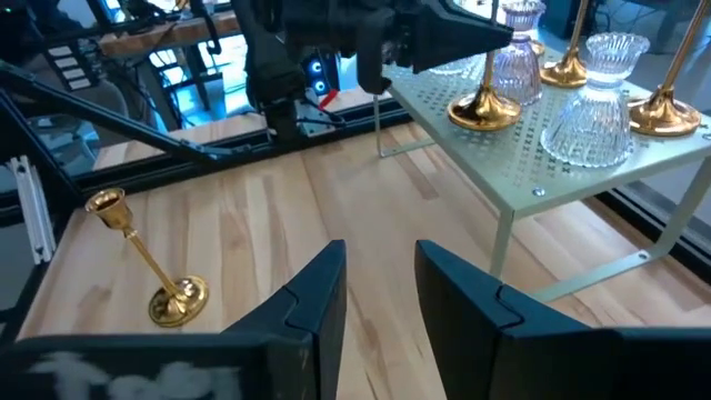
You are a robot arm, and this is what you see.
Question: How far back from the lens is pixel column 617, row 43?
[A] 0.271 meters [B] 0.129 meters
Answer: A

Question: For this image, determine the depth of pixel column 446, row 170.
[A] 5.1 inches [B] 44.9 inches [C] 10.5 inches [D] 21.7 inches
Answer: D

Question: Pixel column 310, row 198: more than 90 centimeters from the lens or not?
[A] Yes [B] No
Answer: B

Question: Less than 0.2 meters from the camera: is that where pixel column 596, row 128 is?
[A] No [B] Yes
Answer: A

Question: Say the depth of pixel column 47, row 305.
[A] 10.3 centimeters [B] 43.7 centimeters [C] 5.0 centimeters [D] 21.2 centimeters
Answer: B

